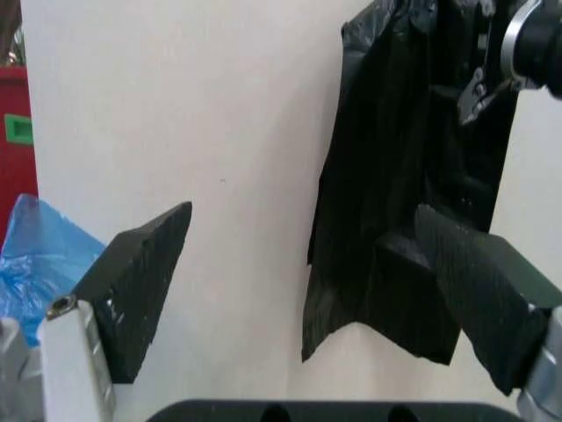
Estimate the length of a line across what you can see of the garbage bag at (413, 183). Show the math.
Real size: about 25.0 cm
Opposite edges: (322, 170), (495, 196)
Apparent size = sqrt((495 - 322)^2 + (196 - 170)^2) = 175 px
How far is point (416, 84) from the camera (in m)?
0.434
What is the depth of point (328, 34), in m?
0.432
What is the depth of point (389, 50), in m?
0.398
